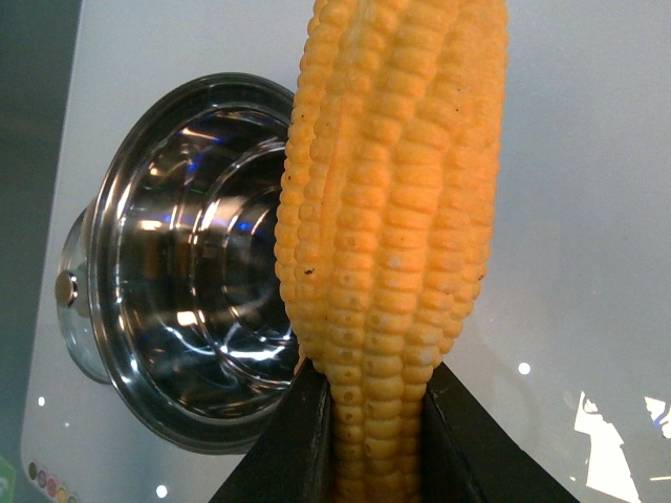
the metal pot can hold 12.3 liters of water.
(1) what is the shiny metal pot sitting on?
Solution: a pale flat surface
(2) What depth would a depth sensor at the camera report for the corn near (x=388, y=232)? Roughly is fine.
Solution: approximately 8 centimeters
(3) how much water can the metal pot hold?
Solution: the metal pot can hold 12.3 liters of water.
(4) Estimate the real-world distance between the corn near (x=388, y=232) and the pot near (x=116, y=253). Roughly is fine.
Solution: approximately 31 centimeters
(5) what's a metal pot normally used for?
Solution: cooking food
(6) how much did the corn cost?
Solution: can't tell from the photo
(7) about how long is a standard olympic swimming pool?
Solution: an olympic swimming pool is 50 meters long.
